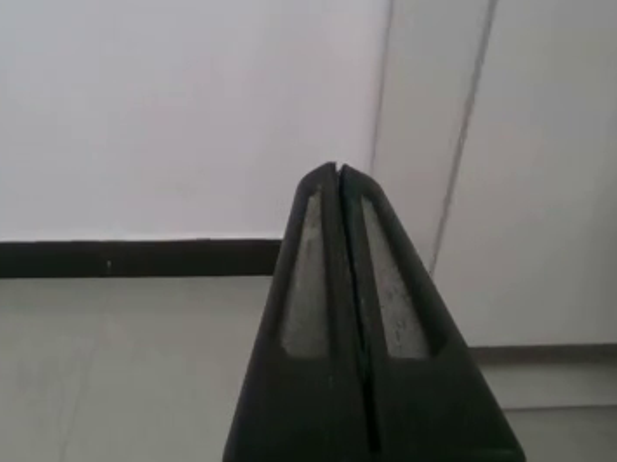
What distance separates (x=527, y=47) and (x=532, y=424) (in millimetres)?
441

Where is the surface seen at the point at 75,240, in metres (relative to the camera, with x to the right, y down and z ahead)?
(-0.282, 0.011, 0.671)

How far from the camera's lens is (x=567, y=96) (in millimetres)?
386

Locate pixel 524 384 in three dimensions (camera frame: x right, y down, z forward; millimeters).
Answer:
(242, 173, 650)

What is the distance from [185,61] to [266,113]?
0.334 ft

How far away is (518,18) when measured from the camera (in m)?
0.345

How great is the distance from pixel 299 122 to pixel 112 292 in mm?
315

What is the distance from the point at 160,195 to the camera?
0.651 meters

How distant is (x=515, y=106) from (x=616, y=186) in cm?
12.5

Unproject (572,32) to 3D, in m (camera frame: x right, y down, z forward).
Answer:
(0.167, -0.127, 0.357)

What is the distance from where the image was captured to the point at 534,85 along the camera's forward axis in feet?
1.236

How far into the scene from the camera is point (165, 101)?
588 millimetres

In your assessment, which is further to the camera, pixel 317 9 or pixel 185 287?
pixel 185 287

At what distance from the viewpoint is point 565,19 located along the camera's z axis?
13.82 inches

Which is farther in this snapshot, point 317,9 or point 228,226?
point 228,226

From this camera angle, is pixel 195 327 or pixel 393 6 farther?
pixel 195 327

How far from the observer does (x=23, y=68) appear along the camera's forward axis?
1.806 ft

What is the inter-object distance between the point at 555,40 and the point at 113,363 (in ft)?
1.764

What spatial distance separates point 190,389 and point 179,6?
15.77 inches

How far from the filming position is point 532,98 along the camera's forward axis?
38.3cm

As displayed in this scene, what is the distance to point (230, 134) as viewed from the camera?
617 mm
